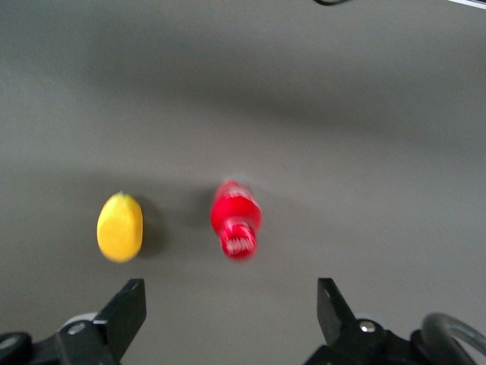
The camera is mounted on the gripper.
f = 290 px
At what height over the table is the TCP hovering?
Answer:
245 millimetres.
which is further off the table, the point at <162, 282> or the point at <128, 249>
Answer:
The point at <128, 249>.
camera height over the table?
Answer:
393 millimetres.
